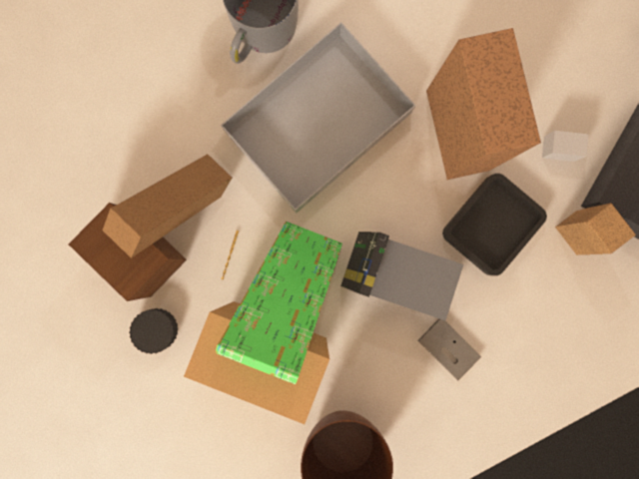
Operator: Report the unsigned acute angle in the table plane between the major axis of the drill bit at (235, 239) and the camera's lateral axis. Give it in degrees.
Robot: approximately 73°
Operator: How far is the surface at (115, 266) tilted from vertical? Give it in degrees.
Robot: approximately 90°
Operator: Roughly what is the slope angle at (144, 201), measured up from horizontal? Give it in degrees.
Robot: approximately 44°
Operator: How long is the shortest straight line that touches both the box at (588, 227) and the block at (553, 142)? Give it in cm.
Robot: approximately 6.2 cm
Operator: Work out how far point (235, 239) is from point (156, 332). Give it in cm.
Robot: approximately 14.5 cm
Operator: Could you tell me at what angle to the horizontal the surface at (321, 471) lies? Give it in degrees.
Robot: approximately 76°
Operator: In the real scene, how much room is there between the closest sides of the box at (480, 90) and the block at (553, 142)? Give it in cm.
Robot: approximately 6.9 cm
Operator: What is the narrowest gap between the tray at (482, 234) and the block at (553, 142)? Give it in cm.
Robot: approximately 5.5 cm
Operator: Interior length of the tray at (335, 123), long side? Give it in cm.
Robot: approximately 18.9 cm
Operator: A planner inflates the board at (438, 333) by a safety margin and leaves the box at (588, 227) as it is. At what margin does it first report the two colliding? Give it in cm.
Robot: approximately 17.4 cm
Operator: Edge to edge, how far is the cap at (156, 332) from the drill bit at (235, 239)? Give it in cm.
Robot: approximately 7.3 cm
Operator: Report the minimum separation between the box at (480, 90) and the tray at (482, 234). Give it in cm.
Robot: approximately 0.6 cm
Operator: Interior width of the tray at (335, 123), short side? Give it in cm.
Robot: approximately 13.2 cm
